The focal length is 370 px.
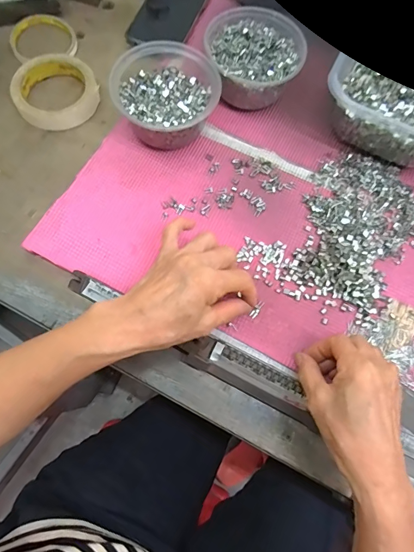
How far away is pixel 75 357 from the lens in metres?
0.281

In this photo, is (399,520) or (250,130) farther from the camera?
(250,130)

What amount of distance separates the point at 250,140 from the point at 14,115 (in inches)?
11.34

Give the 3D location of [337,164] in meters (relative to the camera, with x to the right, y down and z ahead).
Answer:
(0.154, -0.131, 0.434)

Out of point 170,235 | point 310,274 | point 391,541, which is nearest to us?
point 391,541

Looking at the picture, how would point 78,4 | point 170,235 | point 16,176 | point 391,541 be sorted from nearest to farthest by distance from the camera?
point 391,541 < point 170,235 < point 16,176 < point 78,4

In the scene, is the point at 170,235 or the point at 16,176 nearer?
the point at 170,235

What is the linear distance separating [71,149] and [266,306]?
292 mm

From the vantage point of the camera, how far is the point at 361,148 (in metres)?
0.436

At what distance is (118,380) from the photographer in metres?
1.010

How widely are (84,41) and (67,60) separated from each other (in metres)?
0.055

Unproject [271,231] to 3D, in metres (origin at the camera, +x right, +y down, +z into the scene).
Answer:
(0.071, -0.050, 0.406)

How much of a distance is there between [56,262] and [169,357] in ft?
0.504

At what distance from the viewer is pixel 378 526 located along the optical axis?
0.246 metres

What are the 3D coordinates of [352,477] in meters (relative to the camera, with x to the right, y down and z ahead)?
(0.105, 0.146, 0.261)

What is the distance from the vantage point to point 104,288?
0.364 metres

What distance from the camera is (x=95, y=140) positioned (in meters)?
0.442

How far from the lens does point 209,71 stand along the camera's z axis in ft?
1.333

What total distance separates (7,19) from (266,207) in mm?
424

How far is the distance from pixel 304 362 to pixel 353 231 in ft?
0.527

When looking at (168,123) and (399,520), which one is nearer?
(399,520)

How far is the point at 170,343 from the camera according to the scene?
11.78 inches

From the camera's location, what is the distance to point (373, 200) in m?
0.422
